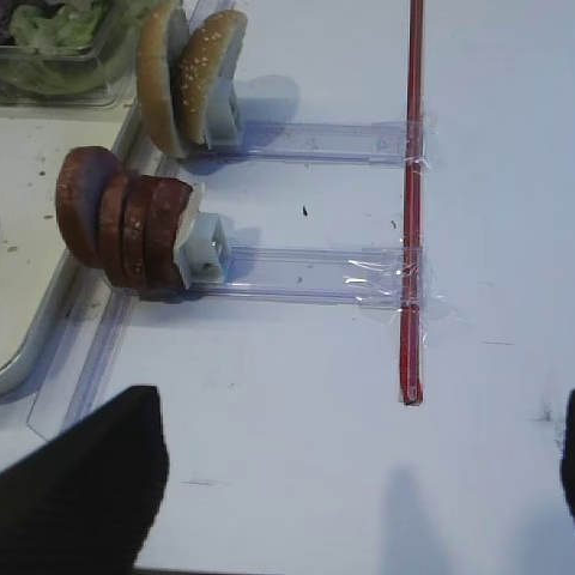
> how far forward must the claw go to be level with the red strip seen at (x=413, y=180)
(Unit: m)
~0.270 m
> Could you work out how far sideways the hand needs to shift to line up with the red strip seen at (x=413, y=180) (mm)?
33 mm to the right
